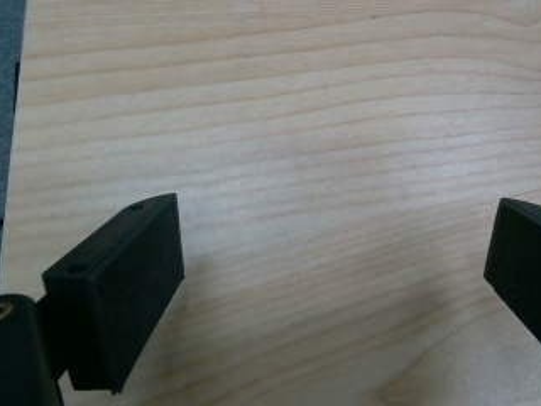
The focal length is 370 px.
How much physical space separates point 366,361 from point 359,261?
0.092 ft

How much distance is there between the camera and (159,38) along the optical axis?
0.14 m

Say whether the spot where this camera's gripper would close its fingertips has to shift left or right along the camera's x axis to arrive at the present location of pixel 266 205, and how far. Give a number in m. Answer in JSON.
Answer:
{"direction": "left", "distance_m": 0.020}

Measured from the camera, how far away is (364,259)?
0.361 ft

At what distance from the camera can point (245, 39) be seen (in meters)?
0.14

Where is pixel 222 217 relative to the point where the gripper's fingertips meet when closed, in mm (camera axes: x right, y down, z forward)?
(-34, -3, 4)

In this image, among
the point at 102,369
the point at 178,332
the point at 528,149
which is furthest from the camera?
the point at 528,149

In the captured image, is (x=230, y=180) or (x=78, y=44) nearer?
(x=230, y=180)

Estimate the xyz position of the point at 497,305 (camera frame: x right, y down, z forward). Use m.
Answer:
(0.068, 0.031, 0.104)

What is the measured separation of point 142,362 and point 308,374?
0.04 metres

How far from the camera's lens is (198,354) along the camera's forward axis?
10.1cm

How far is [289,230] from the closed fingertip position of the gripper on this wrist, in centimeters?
1.3

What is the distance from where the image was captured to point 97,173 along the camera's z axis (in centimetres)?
12.2

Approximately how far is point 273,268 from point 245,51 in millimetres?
84

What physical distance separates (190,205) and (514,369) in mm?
106

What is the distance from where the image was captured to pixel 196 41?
143mm

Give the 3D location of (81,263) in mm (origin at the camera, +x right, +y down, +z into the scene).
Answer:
(-33, 10, 67)

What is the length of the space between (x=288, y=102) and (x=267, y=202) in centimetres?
3.9

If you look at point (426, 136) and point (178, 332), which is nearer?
point (178, 332)

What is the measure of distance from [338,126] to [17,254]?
0.11m

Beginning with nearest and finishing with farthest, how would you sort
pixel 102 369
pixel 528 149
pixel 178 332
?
pixel 102 369, pixel 178 332, pixel 528 149

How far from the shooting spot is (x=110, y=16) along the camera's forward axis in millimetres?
148

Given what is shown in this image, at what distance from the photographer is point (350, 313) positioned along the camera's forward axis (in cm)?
10.4

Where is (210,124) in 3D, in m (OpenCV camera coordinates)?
(-0.020, -0.027, 0.129)

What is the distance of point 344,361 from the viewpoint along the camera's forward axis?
9.9cm

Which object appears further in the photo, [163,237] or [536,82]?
[536,82]

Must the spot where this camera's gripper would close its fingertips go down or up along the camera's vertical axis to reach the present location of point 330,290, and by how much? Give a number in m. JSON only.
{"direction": "down", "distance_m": 0.018}
